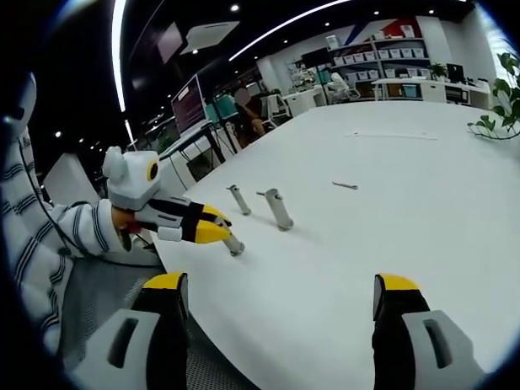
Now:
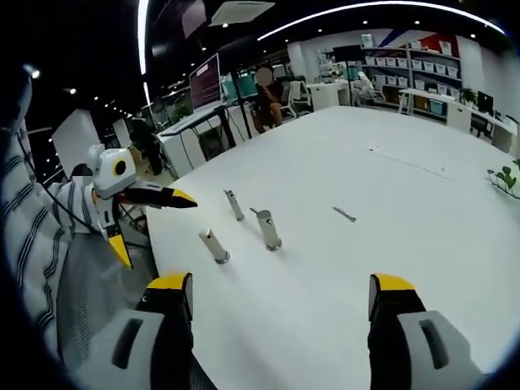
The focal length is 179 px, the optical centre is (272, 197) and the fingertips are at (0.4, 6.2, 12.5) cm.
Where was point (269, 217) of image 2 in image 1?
[277, 193]
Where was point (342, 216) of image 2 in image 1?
[343, 187]
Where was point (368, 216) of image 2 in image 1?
[367, 184]
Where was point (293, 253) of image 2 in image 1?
[306, 229]
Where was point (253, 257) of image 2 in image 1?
[267, 242]
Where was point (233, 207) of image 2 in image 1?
[238, 203]
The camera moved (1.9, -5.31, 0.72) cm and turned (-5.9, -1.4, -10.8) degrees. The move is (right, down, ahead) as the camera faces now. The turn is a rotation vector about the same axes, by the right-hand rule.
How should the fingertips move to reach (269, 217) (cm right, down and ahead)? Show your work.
In image 1: (277, 193)
Lens distortion: small
With the camera's turn undone = (277, 193) rotated by (5.9, 1.4, 10.8) degrees = (284, 176)
Shift in y = 176 - 217 = -41 px
Pixels from centre = 176 - 197 = -21 px
Depth = (focal length * move down - pixels from centre * move ahead) / shift = (179 * (-5.31) - (-21) * 0.72) / (-41) = (-950.49 - (-15.12)) / (-41) = -935.37 / (-41) = 22.8 cm
Right of the camera = (x - centre x) * depth / focal length = (269 - 272) * 22.8 / 179 = -0.4 cm
Down from the camera = (y - centre y) * depth / focal length = (217 - 197) * 22.8 / 179 = 2.5 cm
Offset = (right, down, depth) - fingertips = (-0.4, 2.5, 22.8) - (0.4, 6.2, 12.5) = (-0.8, -3.7, 10.3) cm
Between the fingers? no
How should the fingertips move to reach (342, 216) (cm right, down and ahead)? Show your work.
In image 1: (343, 187)
Lens distortion: small
With the camera's turn undone = (343, 187) rotated by (5.9, 1.4, 10.8) degrees = (351, 182)
Shift in y = 182 - 216 = -34 px
Pixels from centre = 182 - 197 = -15 px
Depth = (focal length * move down - pixels from centre * move ahead) / shift = (179 * (-5.31) - (-15) * 0.72) / (-34) = (-950.49 - (-10.8)) / (-34) = -939.69 / (-34) = 27.6 cm
Right of the camera ~ 11.5 cm
Down from the camera ~ 3.1 cm
Offset = (right, down, depth) - fingertips = (11.5, 3.1, 27.6) - (0.4, 6.2, 12.5) = (11.1, -3.1, 15.1) cm
Between the fingers? no
